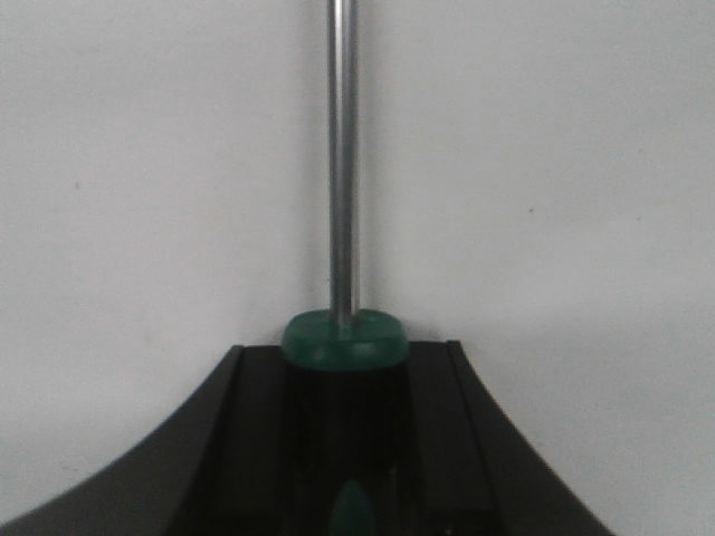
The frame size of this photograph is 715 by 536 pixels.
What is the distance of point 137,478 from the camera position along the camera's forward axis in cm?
6.9

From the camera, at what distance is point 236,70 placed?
0.109m

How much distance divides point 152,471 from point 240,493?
0.012 metres

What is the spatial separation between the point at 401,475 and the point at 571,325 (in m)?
0.052

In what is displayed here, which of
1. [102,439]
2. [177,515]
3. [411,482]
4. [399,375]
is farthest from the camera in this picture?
[102,439]

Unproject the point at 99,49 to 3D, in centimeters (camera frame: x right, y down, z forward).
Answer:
(-4.8, -3.8, 10.8)

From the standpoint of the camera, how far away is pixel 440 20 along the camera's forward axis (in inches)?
4.23

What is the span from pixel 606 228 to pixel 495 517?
7.2cm

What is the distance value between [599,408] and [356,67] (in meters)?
0.090

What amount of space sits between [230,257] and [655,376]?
0.315ft

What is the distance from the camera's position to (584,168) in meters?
0.113

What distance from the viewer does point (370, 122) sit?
0.111 metres

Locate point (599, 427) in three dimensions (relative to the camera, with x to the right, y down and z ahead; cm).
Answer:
(5.7, 4.1, 12.5)

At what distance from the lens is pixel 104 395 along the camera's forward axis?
122 millimetres

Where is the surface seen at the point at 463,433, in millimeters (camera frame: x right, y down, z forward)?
(17, 28, 83)

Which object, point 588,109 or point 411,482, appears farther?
point 588,109

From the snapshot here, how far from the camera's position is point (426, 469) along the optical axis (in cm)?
7.4

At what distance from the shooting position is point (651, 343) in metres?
0.121

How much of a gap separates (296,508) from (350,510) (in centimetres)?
1.1

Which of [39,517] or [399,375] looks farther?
[399,375]

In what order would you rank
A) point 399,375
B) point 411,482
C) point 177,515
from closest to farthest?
point 177,515 → point 411,482 → point 399,375

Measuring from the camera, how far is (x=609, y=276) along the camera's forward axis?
11.8 centimetres
